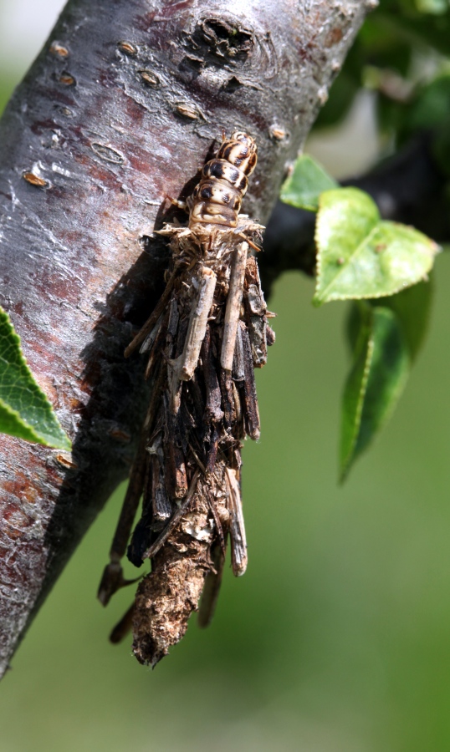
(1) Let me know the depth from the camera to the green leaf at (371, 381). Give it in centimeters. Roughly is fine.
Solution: Along the camera's viewing axis, the green leaf at (371, 381) is 9 centimeters out.
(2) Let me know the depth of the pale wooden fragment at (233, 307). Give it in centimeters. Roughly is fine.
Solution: Along the camera's viewing axis, the pale wooden fragment at (233, 307) is 7 centimeters out.
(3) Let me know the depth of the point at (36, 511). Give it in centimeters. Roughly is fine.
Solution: Along the camera's viewing axis, the point at (36, 511) is 7 centimeters out.
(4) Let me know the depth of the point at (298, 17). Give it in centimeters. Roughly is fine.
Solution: Along the camera's viewing axis, the point at (298, 17) is 7 centimeters out.
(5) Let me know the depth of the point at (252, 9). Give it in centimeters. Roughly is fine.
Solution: Along the camera's viewing axis, the point at (252, 9) is 7 centimeters out.
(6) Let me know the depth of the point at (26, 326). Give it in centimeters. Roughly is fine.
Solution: Along the camera's viewing axis, the point at (26, 326) is 7 centimeters out.
